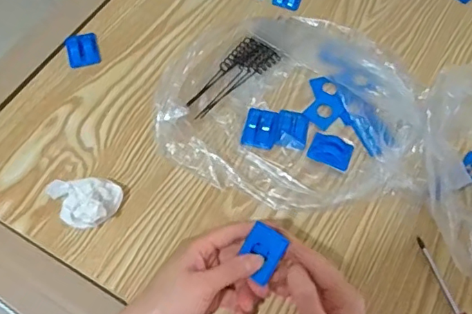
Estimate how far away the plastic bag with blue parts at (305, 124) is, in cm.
55.1
